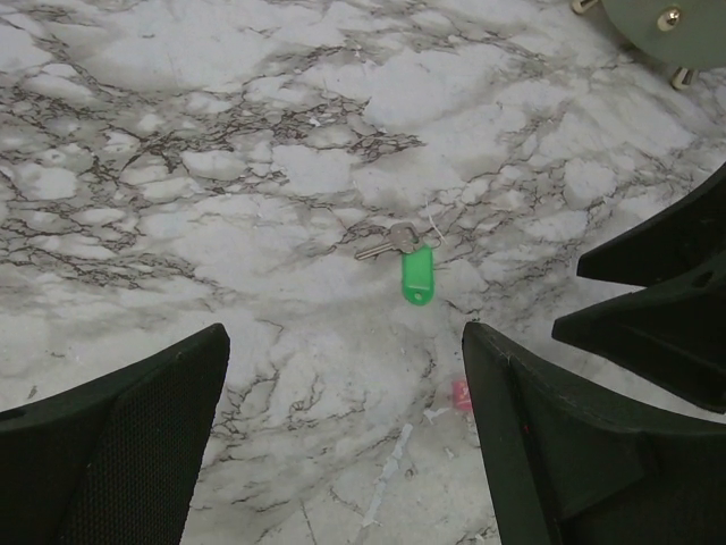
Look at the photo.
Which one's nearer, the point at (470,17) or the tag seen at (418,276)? The tag seen at (418,276).
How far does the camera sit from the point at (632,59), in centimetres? 52.0 centimetres.
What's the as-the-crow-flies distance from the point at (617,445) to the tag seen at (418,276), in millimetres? 250 millimetres.
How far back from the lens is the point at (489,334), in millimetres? 129 millimetres.
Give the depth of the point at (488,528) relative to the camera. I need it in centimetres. 27.0 centimetres.
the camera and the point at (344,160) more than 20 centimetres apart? Yep.
